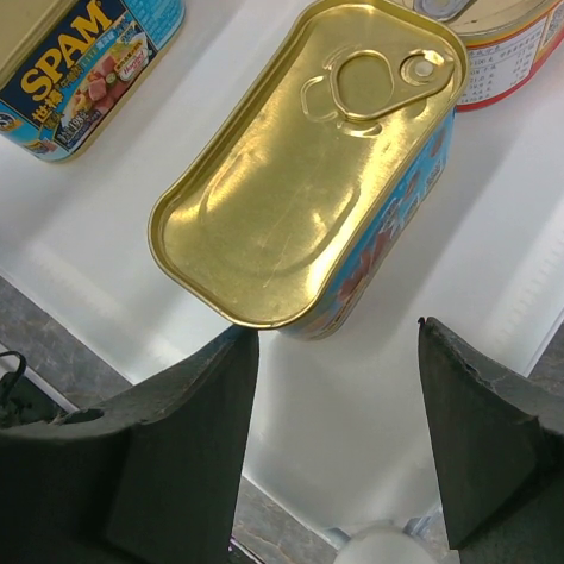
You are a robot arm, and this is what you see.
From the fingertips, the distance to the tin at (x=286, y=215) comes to 4.4 cm.
